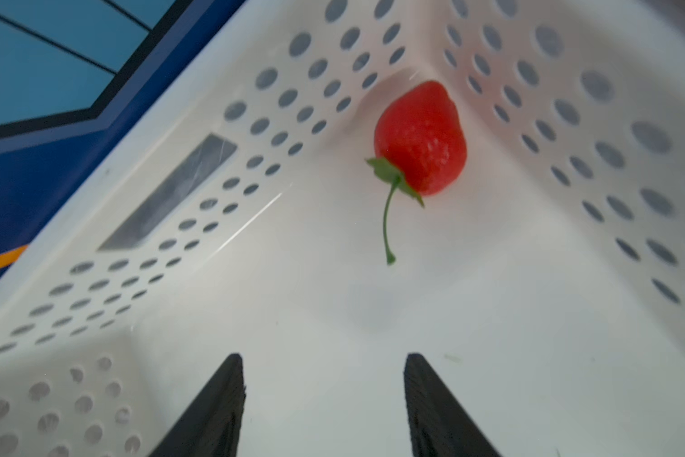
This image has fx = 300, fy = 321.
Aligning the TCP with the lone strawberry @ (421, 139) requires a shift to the right.
